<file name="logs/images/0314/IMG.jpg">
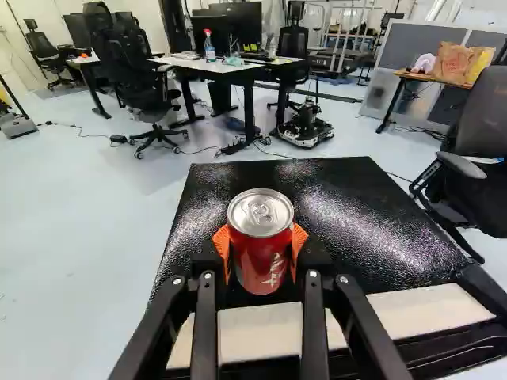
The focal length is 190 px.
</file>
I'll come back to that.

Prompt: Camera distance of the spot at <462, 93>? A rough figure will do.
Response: 2.3 m.

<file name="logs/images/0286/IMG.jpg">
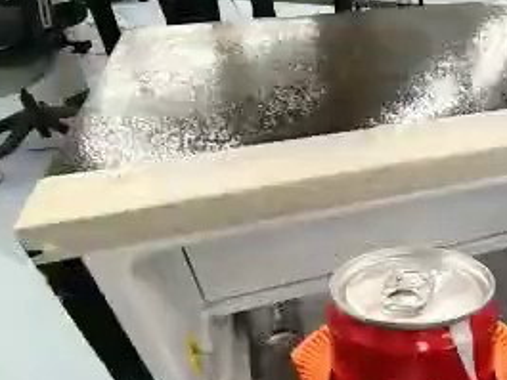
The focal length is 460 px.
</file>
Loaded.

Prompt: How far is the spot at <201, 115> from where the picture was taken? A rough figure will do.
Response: 0.3 m.

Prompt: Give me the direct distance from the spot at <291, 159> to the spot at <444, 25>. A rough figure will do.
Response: 0.3 m.

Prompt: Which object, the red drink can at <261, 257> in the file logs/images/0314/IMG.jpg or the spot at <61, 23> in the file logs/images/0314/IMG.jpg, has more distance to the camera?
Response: The spot at <61, 23> in the file logs/images/0314/IMG.jpg.

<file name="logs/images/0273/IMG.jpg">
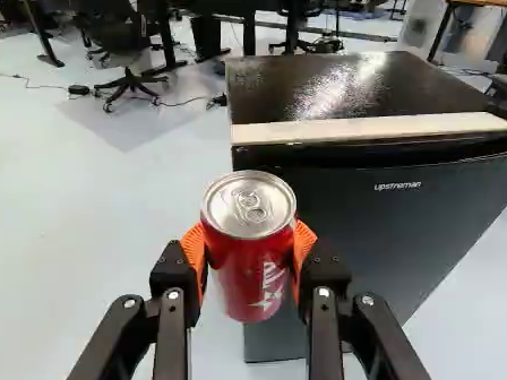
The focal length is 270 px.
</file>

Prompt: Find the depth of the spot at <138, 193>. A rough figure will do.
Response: 1.5 m.

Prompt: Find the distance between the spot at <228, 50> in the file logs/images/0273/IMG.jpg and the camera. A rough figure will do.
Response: 3.5 m.

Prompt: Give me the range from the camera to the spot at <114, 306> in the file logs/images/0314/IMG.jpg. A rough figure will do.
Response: 0.9 m.

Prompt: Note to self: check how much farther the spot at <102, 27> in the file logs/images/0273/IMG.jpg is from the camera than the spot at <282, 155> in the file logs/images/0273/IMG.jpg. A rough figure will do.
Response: 1.4 m.

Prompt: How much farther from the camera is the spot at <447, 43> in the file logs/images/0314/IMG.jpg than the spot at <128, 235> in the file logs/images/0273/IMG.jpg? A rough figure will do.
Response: 0.4 m.

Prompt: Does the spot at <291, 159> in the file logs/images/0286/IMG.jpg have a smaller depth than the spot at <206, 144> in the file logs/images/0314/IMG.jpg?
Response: Yes.

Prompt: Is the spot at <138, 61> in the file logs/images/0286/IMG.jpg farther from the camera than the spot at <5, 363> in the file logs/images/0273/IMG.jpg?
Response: No.

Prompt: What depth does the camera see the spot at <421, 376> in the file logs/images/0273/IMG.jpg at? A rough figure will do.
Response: 0.1 m.

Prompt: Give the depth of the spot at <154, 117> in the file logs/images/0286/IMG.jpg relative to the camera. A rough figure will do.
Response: 0.4 m.

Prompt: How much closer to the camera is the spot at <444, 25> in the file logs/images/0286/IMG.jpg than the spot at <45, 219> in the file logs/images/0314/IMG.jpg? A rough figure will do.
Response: 0.9 m.

